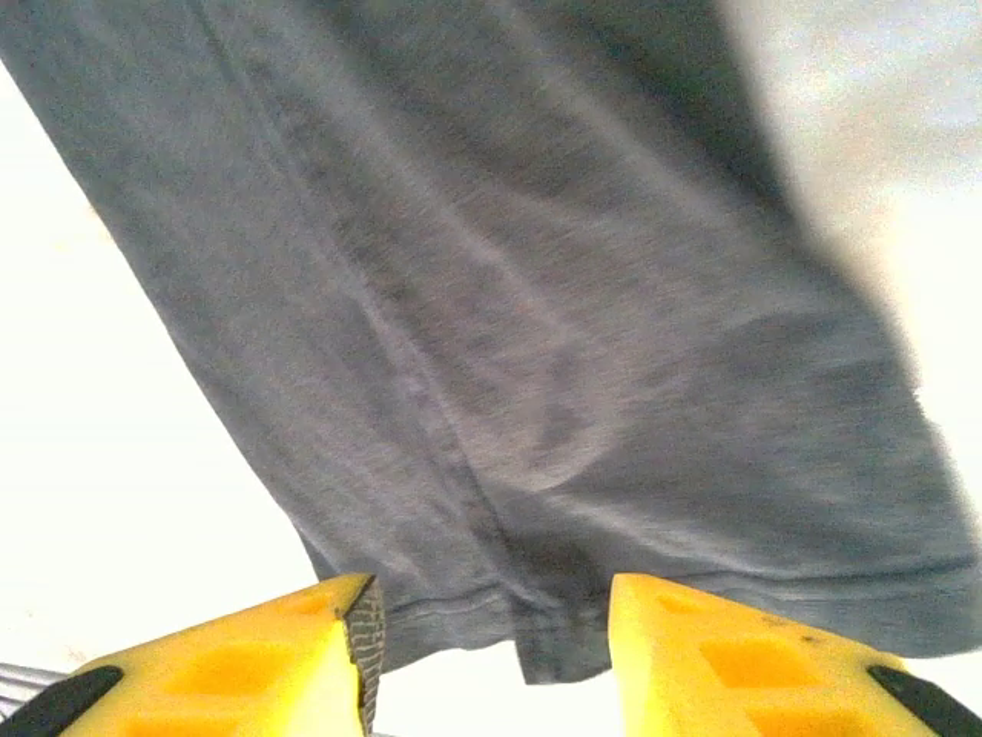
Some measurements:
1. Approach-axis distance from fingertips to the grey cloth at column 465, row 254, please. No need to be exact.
Something like 11 centimetres.
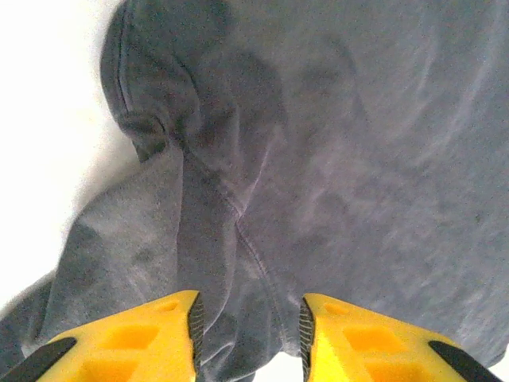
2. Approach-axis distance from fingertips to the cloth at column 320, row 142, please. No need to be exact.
Something like 13 centimetres.
